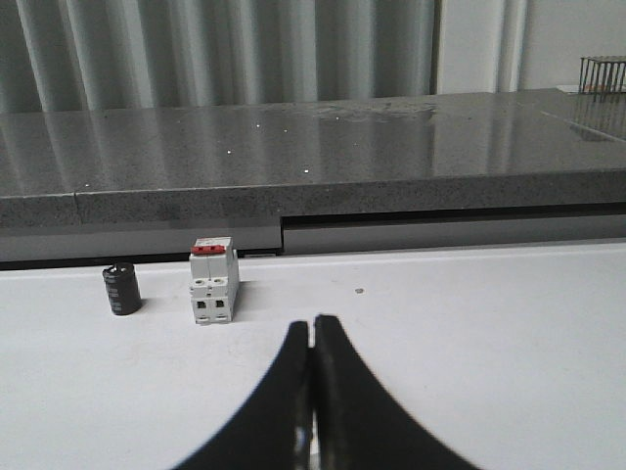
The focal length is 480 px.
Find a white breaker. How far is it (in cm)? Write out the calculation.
Pixel: (213, 263)
Opposite edges: (214, 238), (214, 322)
Size in pixels = 322 - 238 = 84 px
Actual size: about 8.2 cm
Depth = focal length * actual size / size in pixels = 480 * 8.2 / 84 = 46.9 cm
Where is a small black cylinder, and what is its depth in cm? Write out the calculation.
Pixel: (120, 281)
Opposite edges: (116, 263), (127, 314)
Size in pixels = sqrt((127 - 116)^2 + (314 - 263)^2) = 52 px
Actual size: about 5.2 cm
Depth = focal length * actual size / size in pixels = 480 * 5.2 / 52 = 48.0 cm
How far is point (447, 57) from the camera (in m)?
1.073
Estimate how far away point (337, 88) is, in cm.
110.1
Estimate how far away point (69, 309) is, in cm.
50.9
